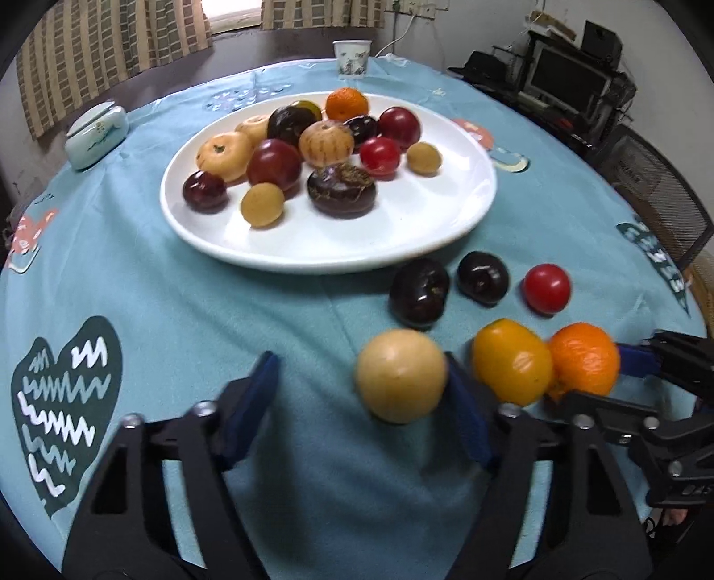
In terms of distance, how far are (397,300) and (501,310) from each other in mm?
68

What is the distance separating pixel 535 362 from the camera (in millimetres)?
91

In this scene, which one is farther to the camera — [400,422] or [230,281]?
[230,281]

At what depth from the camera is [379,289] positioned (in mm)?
146

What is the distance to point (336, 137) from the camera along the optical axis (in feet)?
0.586

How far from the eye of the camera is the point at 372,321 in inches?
5.32

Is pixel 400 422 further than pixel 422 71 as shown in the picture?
No

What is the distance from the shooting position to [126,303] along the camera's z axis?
0.427ft

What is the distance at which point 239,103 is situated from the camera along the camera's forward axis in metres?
0.340

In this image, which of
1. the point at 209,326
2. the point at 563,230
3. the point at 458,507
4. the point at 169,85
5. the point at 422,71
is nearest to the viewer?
the point at 458,507

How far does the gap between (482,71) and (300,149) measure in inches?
48.24

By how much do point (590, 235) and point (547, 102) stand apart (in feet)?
4.654

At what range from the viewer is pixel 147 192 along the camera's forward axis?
7.73 inches

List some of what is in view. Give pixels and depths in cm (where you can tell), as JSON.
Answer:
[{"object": "yellow fruit", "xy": [512, 361], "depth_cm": 9.4}, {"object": "white plate", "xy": [401, 250], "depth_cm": 11.8}, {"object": "red tomato", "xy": [546, 288], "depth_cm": 12.8}, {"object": "white paper cup", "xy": [352, 58], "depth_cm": 38.0}, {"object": "mesh chair", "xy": [655, 196]}, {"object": "pale lidded ceramic box", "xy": [97, 133]}]

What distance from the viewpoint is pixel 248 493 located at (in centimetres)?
8.2

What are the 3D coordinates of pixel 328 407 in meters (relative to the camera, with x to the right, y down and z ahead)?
(-0.012, 0.053, 0.109)

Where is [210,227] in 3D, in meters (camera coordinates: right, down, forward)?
(-0.093, -0.036, 0.154)

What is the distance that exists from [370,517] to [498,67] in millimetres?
1414
